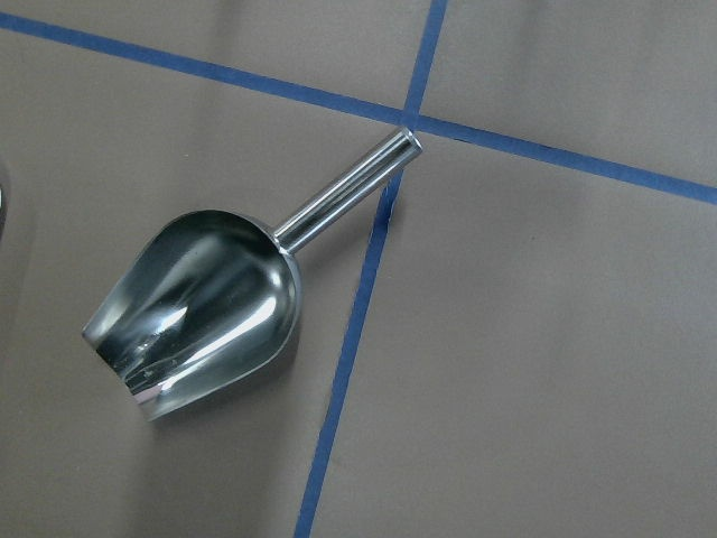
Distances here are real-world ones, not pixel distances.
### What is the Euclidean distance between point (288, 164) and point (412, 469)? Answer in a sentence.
It comes to 8.3 in.

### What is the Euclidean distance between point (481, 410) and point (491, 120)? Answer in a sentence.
It comes to 7.2 in.

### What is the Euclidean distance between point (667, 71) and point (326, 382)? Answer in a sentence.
It comes to 11.4 in.

